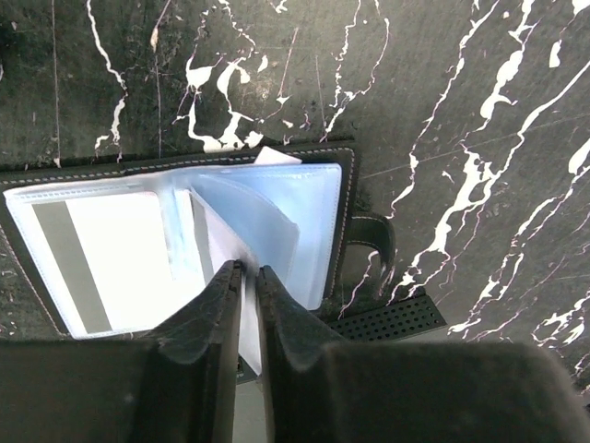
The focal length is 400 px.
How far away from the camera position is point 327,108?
0.165 meters

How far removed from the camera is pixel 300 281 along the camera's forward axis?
0.690ft

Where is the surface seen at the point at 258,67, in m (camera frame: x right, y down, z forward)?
(-0.014, -0.057, 0.148)

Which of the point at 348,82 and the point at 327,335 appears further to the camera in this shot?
the point at 348,82

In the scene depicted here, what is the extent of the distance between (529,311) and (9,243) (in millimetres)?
332

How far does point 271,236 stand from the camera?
0.524 ft

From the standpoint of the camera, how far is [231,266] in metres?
0.139

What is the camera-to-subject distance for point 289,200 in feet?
0.595

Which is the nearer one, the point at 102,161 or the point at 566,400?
the point at 566,400

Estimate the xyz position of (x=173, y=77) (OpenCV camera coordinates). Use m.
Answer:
(-0.044, -0.052, 0.142)

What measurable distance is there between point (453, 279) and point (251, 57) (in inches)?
7.35

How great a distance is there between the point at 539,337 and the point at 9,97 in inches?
15.03

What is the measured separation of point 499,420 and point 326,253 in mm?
173

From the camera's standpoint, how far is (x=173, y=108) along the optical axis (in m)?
0.148

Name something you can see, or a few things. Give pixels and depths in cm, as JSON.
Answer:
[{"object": "thin pale sheet", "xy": [225, 245], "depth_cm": 15.6}]

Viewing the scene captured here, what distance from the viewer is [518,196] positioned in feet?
0.735

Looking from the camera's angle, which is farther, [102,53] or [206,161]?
[206,161]

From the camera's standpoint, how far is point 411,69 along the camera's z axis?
0.164 m
